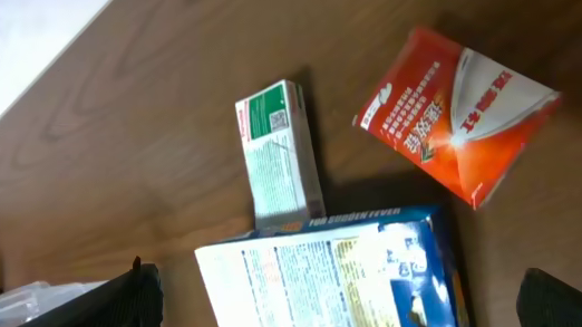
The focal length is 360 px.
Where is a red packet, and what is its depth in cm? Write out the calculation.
Position in the image: (457, 111)
Endpoints: (393, 64), (519, 152)
Span in pixels = sqrt((519 - 393)^2 + (152 - 64)^2) = 154 px
Real span: about 8.3 cm
Distance from the camera = focal length * real span / span in pixels = 360 * 8.3 / 154 = 19.4 cm
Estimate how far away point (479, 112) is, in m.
0.184
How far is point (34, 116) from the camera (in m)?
0.544
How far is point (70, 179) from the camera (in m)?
0.468
